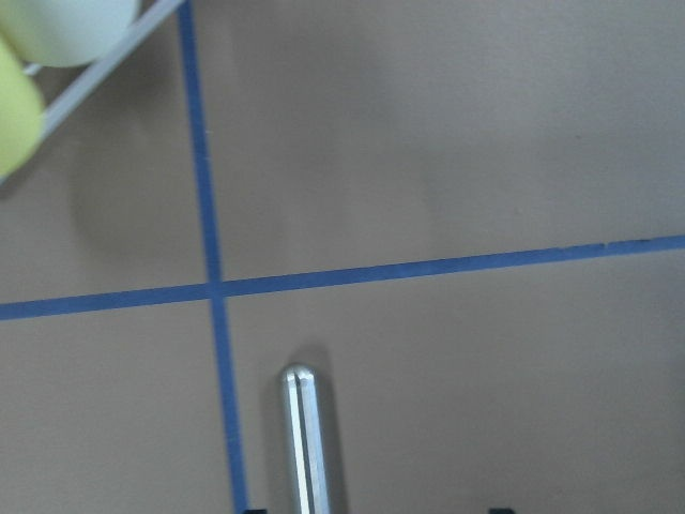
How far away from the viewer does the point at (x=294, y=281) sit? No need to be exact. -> 13 inches.
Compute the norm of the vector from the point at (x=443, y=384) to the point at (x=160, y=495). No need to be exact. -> 7 inches.
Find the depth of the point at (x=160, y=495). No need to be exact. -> 12 inches.
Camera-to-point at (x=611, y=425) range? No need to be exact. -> 13 inches.
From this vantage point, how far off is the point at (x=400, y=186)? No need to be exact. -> 13 inches.
